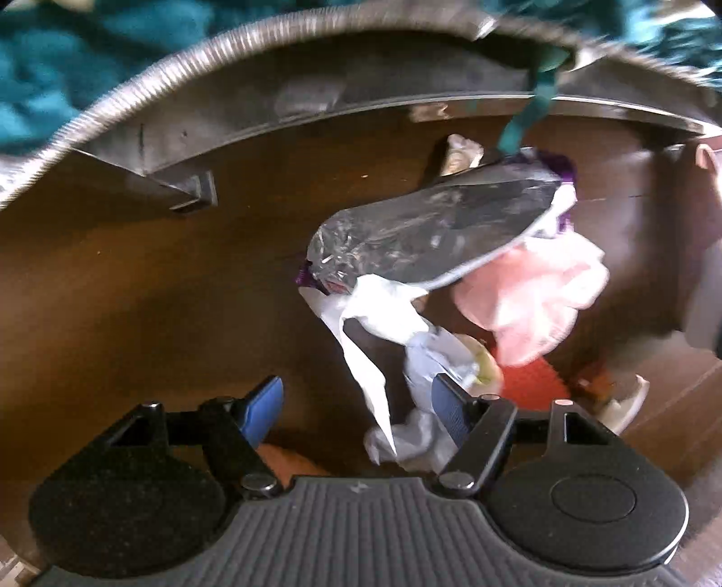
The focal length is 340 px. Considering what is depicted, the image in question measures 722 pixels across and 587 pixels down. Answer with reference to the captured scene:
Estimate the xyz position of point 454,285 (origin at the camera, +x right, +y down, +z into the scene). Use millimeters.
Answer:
(76, -10, 255)

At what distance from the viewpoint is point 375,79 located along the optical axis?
0.14 meters

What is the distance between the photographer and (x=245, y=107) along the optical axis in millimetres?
138

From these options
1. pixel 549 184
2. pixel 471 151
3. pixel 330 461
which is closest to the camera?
pixel 549 184

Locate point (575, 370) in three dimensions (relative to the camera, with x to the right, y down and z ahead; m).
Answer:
(0.213, 0.070, 0.273)

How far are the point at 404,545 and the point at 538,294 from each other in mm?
185

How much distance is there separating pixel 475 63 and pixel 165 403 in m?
0.35

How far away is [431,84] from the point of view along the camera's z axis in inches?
5.70

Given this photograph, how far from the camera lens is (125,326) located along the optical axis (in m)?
0.26

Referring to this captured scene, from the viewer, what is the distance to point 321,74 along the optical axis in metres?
0.14

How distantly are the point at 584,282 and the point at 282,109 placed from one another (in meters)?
0.21

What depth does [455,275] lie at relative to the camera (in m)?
0.16

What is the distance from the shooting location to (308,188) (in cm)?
24.9

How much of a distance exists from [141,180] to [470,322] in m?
0.26

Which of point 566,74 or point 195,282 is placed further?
point 195,282

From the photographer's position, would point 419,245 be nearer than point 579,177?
Yes

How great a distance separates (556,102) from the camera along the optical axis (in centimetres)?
15.6

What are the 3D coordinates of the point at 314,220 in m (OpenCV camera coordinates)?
(-0.033, -0.060, 0.252)

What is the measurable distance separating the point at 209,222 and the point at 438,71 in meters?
0.20

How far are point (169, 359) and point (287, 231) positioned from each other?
0.15 metres

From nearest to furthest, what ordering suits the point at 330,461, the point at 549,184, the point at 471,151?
1. the point at 549,184
2. the point at 471,151
3. the point at 330,461

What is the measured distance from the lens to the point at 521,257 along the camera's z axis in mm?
182

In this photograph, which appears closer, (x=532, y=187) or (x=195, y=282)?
(x=532, y=187)
